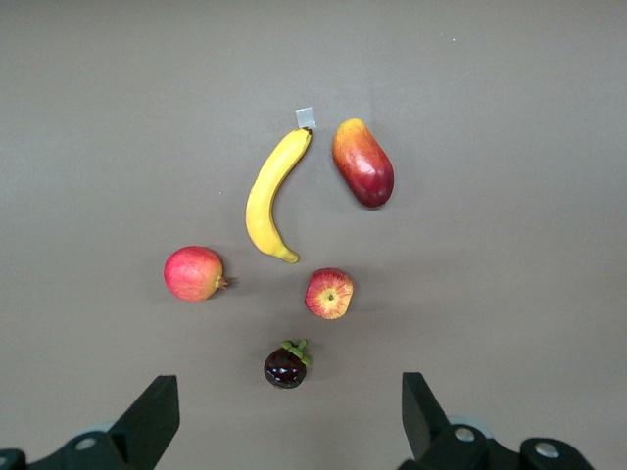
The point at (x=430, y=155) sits 53.5 cm from the camera.
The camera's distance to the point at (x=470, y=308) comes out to 56.4 cm.
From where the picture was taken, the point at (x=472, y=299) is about 56.2 cm away.
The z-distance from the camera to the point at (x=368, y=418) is 59.4 cm.
